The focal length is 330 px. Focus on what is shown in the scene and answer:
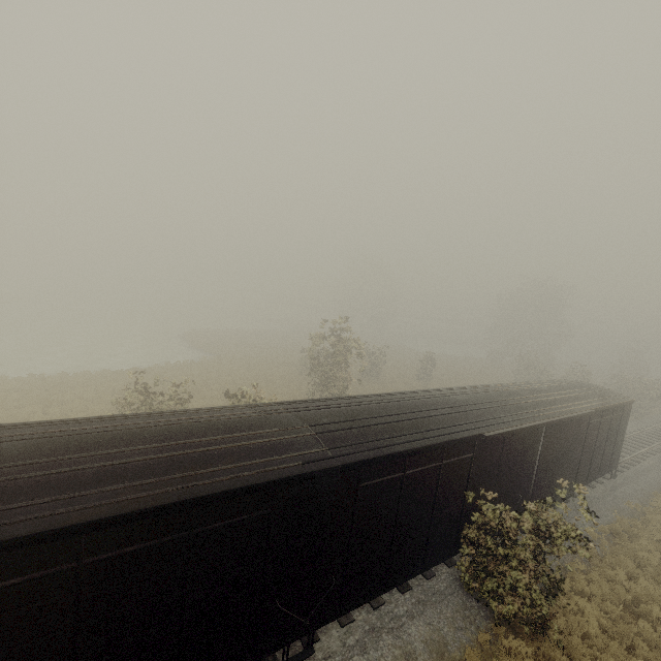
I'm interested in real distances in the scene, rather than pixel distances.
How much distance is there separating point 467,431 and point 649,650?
785cm

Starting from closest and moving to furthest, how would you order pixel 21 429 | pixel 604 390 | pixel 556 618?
pixel 21 429 < pixel 556 618 < pixel 604 390

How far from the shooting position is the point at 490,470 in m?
9.67

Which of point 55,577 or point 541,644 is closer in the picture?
point 55,577

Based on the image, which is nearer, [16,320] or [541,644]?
[541,644]

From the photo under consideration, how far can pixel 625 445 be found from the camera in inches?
928

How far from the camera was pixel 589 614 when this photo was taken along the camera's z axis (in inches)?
389

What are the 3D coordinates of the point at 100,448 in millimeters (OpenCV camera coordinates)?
(-3759, 1934, 5406)

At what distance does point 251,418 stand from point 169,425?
164 centimetres

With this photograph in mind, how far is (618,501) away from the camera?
52.7ft

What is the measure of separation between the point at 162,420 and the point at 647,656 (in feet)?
45.8

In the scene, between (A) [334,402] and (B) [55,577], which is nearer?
(B) [55,577]

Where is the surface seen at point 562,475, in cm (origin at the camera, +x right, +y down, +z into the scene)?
(896, 561, 1277)

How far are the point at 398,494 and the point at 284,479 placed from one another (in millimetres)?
3192

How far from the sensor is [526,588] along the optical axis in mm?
8641

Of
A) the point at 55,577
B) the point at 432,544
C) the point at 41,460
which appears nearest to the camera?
the point at 55,577

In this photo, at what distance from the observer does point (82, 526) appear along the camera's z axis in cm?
414

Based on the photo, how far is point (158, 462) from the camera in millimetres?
5367

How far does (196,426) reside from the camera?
21.9 feet

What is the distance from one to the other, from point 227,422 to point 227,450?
1056mm
